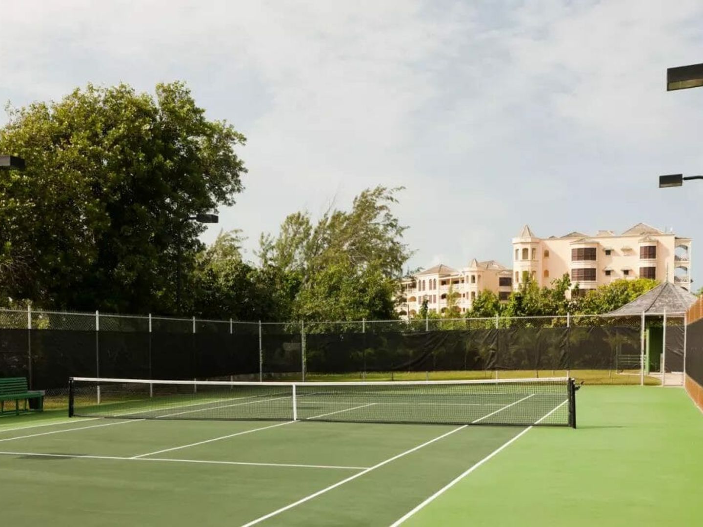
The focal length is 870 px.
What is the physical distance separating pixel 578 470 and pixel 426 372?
768 inches

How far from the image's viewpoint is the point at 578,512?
7744mm

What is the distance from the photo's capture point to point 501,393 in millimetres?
24071

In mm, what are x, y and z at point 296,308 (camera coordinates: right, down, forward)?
(-2663, 2185, 42381)

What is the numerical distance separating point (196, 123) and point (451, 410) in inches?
601

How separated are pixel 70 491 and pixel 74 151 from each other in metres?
17.6

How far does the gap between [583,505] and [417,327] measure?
948 inches

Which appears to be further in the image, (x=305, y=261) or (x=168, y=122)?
(x=305, y=261)

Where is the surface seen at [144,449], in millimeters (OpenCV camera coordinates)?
(-2911, 2616, 12200)

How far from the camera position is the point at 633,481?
31.2ft

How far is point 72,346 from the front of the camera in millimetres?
20410

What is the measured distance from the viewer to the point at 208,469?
10.3 meters

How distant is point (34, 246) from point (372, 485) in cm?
1827

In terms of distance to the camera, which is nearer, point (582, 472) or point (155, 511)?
point (155, 511)

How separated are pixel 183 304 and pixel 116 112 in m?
7.21

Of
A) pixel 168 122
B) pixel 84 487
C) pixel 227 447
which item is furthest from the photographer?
pixel 168 122

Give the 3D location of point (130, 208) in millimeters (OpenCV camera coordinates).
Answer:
(-6985, -1738, 27323)

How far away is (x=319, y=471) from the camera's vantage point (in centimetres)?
1012

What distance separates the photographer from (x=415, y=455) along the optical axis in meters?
11.4

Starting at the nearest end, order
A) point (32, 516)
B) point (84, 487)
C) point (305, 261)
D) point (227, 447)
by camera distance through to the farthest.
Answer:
point (32, 516) → point (84, 487) → point (227, 447) → point (305, 261)

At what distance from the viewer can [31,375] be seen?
19192 millimetres

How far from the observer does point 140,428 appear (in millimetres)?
15172

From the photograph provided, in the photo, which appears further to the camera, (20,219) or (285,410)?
(20,219)
